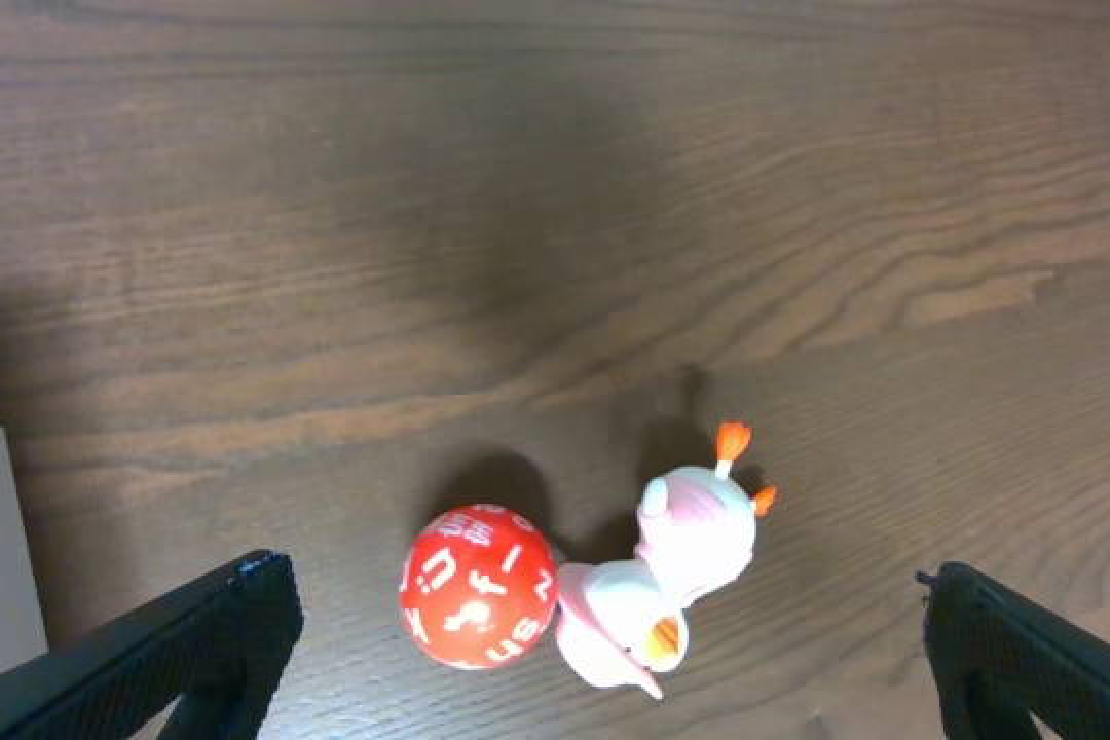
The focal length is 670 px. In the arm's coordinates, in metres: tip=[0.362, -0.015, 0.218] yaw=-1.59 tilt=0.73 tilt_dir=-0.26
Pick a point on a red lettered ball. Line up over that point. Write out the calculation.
Red lettered ball: at (482, 586)
Spot straight below the gripper: (512, 577)
Error right in the picture ≈ -0.011 m
Error up in the picture ≈ -0.003 m
Picture right, in the arm's axes = (cos(yaw), sin(yaw)) = (cos(-1.59), sin(-1.59)) = (-0.019, -1.000)
Picture up, in the arm's axes = (-sin(yaw), cos(yaw)) = (1.000, -0.019)
Move = error right × picture right + error up × picture up = -0.011 × (-0.019, -1.000) + (-0.003) × (1.000, -0.019) = (-0.003, 0.011) m
Target = tip + move = (0.362, -0.015) + (-0.003, 0.011) = (0.359, -0.004) m
Distance to move = √((-0.003)² + 0.011²) = 0.011 m
Lined up before the move (within 0.02 m)? 0.011 < 0.02, so yes
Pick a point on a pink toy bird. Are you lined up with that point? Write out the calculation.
Pink toy bird: at (669, 566)
Spot straight below the gripper: (512, 577)
Error right in the picture ≈ 0.068 m
Error up in the picture ≈ 0.004 m
Picture right, in the arm's axes = (cos(yaw), sin(yaw)) = (cos(-1.59), sin(-1.59)) = (-0.019, -1.000)
Picture up, in the arm's axes = (-sin(yaw), cos(yaw)) = (1.000, -0.019)
Move = error right × picture right + error up × picture up = 0.068 × (-0.019, -1.000) + 0.004 × (1.000, -0.019) = (0.003, -0.068) m
Target = tip + move = (0.362, -0.015) + (0.003, -0.068) = (0.365, -0.083) m
Distance to move = √(0.003² + (-0.068)²) = 0.068 m
Lined up (within 0.02 m)? 0.068 ≥ 0.02, so no
